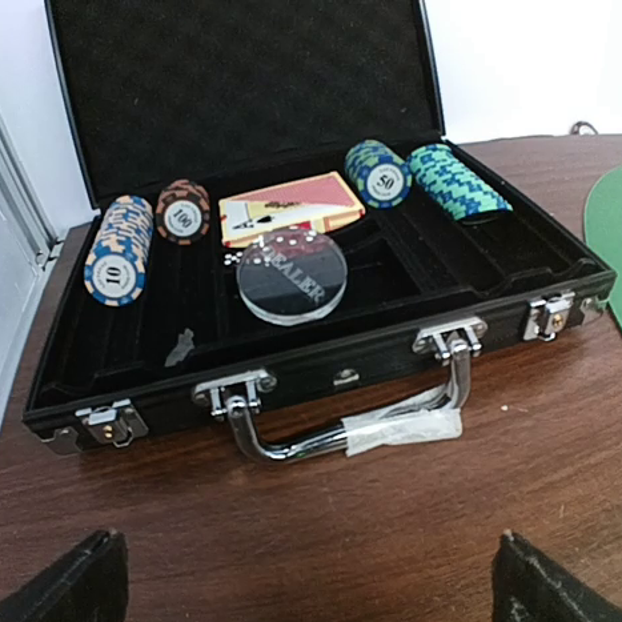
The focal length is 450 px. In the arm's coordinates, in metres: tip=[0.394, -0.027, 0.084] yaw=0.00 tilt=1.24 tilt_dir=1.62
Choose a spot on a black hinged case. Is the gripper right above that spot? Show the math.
Black hinged case: pixel (235, 96)
Going straight down, the gripper lands at: (332, 618)
Gap right in the picture ≈ -0.052 m
Gap up in the picture ≈ 0.321 m
Picture right, in the arm's axes = (cos(yaw), sin(yaw)) = (cos(0.00), sin(0.00)) = (1.000, 0.000)
Picture up, in the arm's axes = (-sin(yaw), cos(yaw)) = (0.000, 1.000)
Move = gap right · picture right + gap up · picture up = -0.052 · (1.000, 0.000) + 0.321 · (0.000, 1.000) = (-0.052, 0.321) m
Target = tip + move = (0.394, -0.027) + (-0.052, 0.321) = (0.342, 0.294) m
Distance to move = √((-0.052)² + 0.321²) = 0.325 m
Lined up (within 0.02 m)? 0.325 ≥ 0.02, so no
